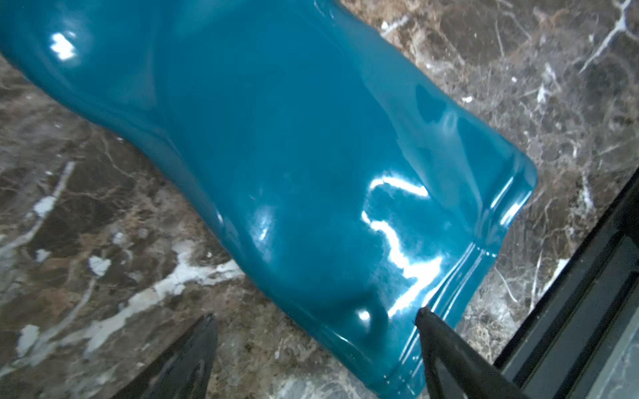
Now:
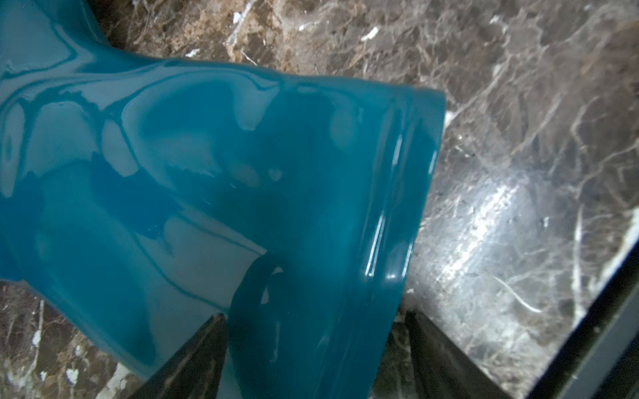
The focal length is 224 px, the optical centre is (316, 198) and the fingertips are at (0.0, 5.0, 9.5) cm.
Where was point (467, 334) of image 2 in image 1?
[482, 306]
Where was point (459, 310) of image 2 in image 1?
[480, 290]
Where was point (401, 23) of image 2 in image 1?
[484, 104]
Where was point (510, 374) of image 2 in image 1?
[498, 335]
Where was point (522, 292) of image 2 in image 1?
[511, 288]
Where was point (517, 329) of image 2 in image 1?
[505, 309]
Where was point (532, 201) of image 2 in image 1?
[524, 239]
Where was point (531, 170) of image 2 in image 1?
[526, 222]
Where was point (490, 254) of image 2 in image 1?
[501, 261]
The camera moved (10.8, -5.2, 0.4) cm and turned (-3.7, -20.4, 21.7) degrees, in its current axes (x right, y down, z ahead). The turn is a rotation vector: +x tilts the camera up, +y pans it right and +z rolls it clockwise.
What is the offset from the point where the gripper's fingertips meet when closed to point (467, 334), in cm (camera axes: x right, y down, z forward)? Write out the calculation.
In image 1: (482, 306)
Lens distortion: small
With the camera's turn undone = (482, 306) rotated by (3.7, 20.4, -21.7) degrees = (699, 218)
Parallax in x = 699 − 467 = 232 px
Pixels from centre = 699 − 316 = 383 px
Depth = (focal length × move right − pixels from centre × move ahead) / parallax = (224 × 10.8 − 383 × 0.4) / 232 = (2419.2 − 153.2) / 232 = 2266 / 232 = 9.8 cm
Right of the camera ≈ 6.6 cm
Down from the camera ≈ 5.6 cm
Offset = (right, down, depth) − fingertips = (6.6, 5.6, 9.8) − (0.0, 5.0, 9.5) = (6.6, 0.6, 0.3) cm
Between the fingers? no
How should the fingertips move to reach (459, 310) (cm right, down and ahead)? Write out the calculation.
In image 1: (480, 290)
Lens distortion: small
With the camera's turn undone = (480, 290) rotated by (3.7, 20.4, -21.7) degrees = (686, 197)
Parallax in x = 686 − 459 = 227 px
Pixels from centre = 686 − 316 = 370 px
Depth = (focal length × move right − pixels from centre × move ahead) / parallax = (224 × 10.8 − 370 × 0.4) / 227 = (2419.2 − 148) / 227 = 2271.2 / 227 = 10.0 cm
Right of the camera ≈ 6.4 cm
Down from the camera ≈ 4.7 cm
Offset = (right, down, depth) − fingertips = (6.4, 4.7, 10.0) − (0.0, 5.0, 9.5) = (6.4, -0.3, 0.5) cm
Between the fingers? no
